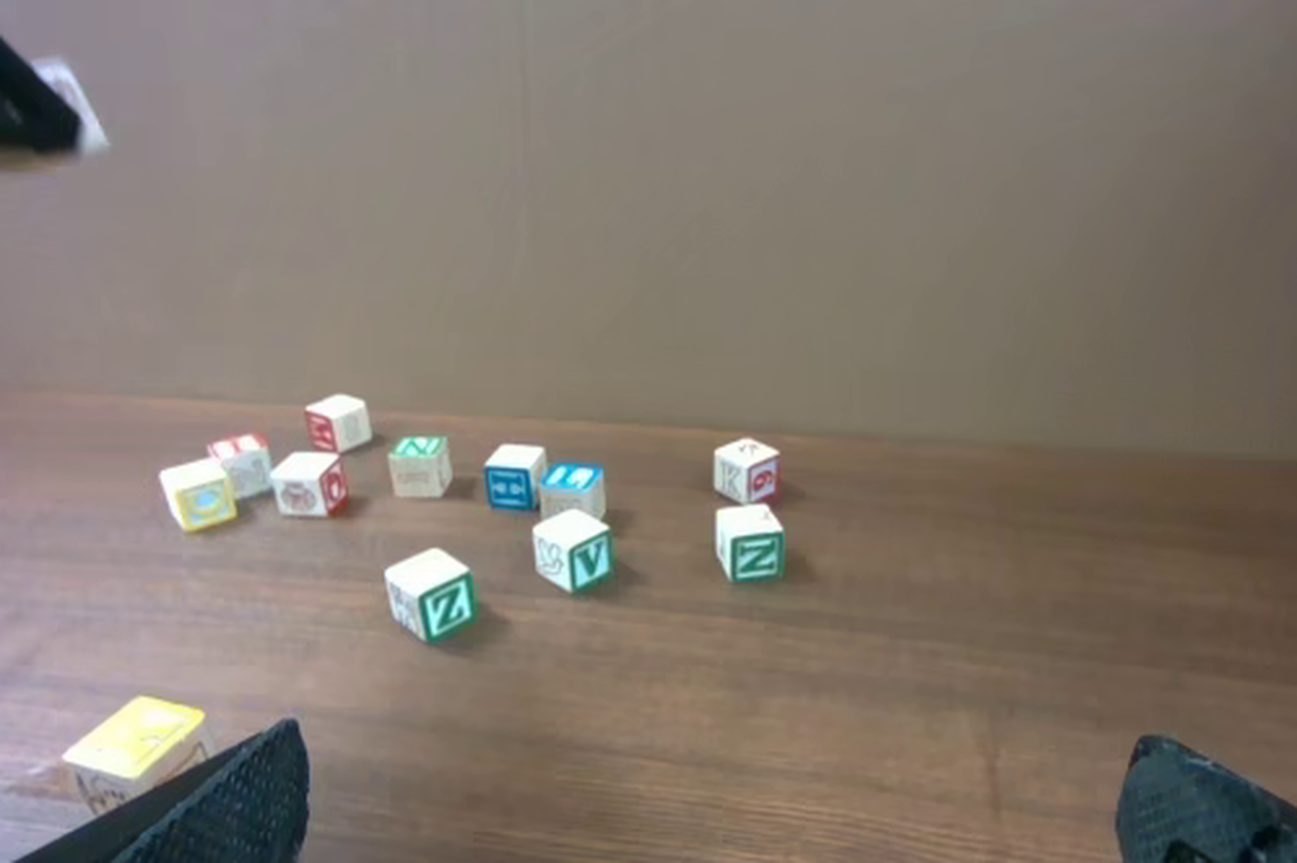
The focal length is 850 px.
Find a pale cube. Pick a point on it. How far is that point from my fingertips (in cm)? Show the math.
Where the fingertips would meet: at (712, 776), depth: about 9.5 cm
Pale cube: at (430, 583), depth: about 40.4 cm
Forward = object depth - fingertip depth = 40.4 - 9.5 = 30.9 cm
Right of the fingertips: about -13.6 cm
Down from the fingertips: about 2.1 cm
Total distance = sqrt(forward^2 + right^2 + down^2) = sqrt(30.9^2 + (-13.6)^2 + 2.1^2) = 33.8 cm
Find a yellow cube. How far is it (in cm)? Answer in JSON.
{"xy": [146, 744], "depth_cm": 27.3}
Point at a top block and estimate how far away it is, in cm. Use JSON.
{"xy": [749, 463], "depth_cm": 52.4}
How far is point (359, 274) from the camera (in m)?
0.63
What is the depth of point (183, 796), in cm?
7.5
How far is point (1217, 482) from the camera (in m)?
0.57
